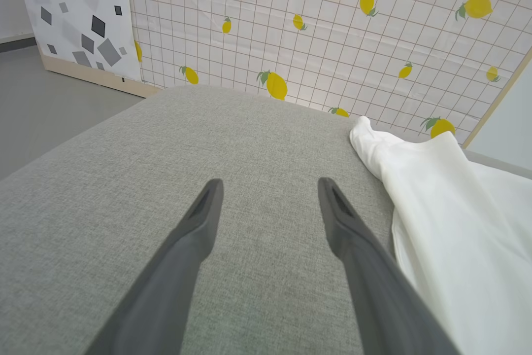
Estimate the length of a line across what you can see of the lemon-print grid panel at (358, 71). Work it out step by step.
True size ≈ 128.6 cm
Opposite edges: (141, 71), (515, 71)
Size in the image = 515 − 141 = 374 px
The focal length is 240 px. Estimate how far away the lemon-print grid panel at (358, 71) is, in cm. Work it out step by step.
Distance from the camera = focal length × true size / size in the image = 240 × 128.6 / 374 = 82.5 cm
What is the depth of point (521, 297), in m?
0.165
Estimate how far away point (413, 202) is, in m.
0.219
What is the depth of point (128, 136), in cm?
27.5
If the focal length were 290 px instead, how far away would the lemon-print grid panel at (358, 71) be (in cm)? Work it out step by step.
Distance from the camera = focal length × true size / size in the image = 290 × 128.6 / 374 = 99.7 cm
